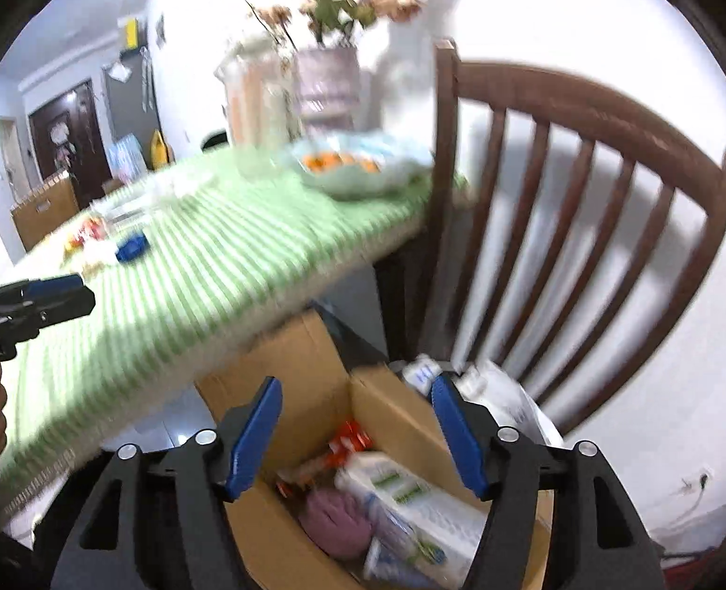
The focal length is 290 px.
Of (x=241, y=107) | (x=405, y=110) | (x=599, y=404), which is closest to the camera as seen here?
(x=599, y=404)

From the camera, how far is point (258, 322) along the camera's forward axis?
0.260 meters

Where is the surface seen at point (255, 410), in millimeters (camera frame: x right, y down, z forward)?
(-36, 39, 87)

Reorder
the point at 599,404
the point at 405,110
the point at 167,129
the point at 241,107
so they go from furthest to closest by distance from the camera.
the point at 167,129 > the point at 405,110 > the point at 241,107 > the point at 599,404

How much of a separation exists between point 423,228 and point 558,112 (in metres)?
0.248

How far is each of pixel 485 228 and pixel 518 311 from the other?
123 millimetres

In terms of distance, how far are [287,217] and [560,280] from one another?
0.349m

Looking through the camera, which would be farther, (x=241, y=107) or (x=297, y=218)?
(x=241, y=107)

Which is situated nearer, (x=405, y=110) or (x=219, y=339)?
(x=219, y=339)

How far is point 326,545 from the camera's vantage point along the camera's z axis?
0.231 meters

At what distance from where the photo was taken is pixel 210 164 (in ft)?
1.984

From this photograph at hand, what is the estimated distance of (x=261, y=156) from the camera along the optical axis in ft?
1.459

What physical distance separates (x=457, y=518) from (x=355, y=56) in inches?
27.12

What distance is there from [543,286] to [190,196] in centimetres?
58.1

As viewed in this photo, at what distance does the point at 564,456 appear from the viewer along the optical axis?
6.2cm

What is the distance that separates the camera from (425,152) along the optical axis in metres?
0.379

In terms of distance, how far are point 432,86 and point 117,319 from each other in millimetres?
564

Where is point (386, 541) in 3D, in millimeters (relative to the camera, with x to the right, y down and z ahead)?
(27, 276, 238)

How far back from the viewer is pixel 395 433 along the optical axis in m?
0.297

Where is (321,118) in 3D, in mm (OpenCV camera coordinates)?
(-73, -316, 446)

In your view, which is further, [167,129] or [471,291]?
[167,129]

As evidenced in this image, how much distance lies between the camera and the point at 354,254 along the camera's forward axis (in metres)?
0.322

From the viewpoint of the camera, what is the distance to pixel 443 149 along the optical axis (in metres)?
0.324
